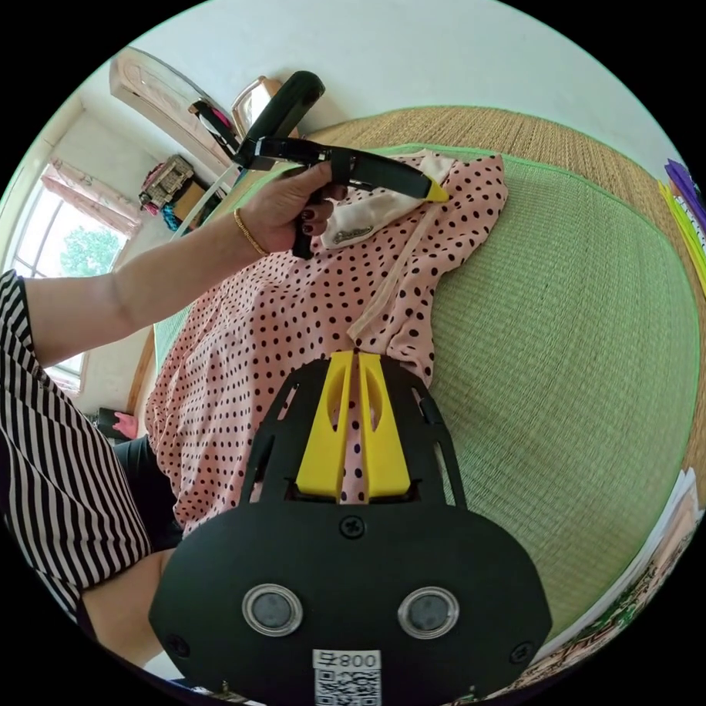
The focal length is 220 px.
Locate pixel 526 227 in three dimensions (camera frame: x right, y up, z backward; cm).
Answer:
(18.2, 13.3, -16.1)

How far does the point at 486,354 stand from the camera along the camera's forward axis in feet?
0.500

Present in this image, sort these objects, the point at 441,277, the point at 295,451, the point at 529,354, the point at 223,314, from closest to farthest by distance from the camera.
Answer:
the point at 295,451, the point at 529,354, the point at 441,277, the point at 223,314

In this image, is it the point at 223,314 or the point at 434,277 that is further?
the point at 223,314

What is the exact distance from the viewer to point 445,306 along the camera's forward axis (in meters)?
0.180

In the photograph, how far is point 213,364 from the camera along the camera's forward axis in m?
0.293

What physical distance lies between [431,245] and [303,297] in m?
0.152

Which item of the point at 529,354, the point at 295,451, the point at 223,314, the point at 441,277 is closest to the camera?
the point at 295,451

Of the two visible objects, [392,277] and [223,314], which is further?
[223,314]

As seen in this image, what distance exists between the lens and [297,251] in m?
0.249

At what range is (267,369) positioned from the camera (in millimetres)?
240

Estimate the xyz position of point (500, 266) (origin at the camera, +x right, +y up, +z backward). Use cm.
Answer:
(13.8, 8.2, -16.6)

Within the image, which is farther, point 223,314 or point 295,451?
point 223,314

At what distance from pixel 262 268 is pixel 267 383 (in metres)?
0.225

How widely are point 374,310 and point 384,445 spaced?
0.515ft

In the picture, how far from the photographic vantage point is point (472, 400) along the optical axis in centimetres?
14.7

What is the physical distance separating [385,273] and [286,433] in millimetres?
194

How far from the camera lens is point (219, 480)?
236 millimetres

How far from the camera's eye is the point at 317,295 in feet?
0.767

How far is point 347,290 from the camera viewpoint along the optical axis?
236 millimetres

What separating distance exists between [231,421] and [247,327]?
0.413 ft

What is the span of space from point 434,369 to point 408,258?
10.6cm

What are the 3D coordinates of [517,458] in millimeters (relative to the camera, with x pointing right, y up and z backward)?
(120, -76, -119)
